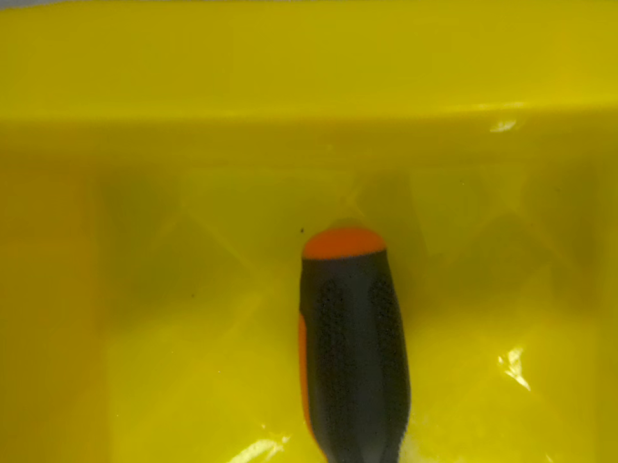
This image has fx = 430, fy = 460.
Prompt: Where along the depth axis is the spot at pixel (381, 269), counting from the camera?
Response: 11.1 centimeters

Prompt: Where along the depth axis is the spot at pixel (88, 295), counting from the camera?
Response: 14.6 centimeters

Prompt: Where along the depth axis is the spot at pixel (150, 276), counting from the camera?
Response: 14.7 centimeters

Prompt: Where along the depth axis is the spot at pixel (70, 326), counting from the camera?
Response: 13.9 centimeters

